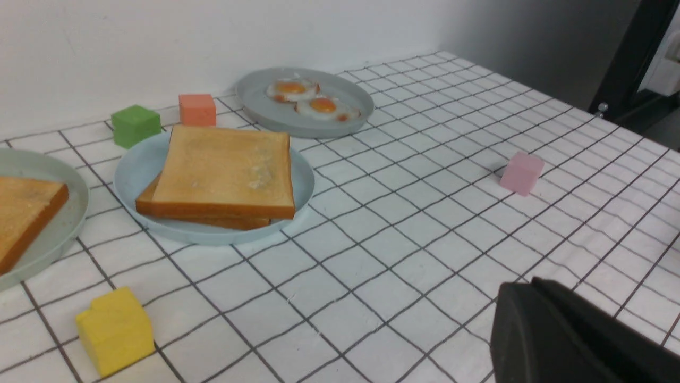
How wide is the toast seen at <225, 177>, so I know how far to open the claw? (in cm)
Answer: 11.0
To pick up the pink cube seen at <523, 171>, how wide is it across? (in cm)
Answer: 3.7
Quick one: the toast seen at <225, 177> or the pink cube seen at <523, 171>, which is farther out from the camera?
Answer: pink cube
